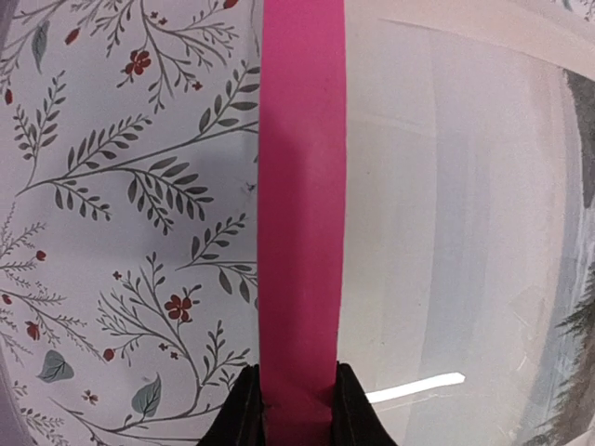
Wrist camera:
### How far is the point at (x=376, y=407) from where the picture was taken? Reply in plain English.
That's 14.4 cm.

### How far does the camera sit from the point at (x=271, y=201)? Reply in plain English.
Looks like 7.2 cm.

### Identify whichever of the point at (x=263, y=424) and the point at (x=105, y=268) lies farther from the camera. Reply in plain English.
The point at (x=105, y=268) sits farther back.

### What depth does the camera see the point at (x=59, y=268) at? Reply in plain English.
12.6 cm, roughly.

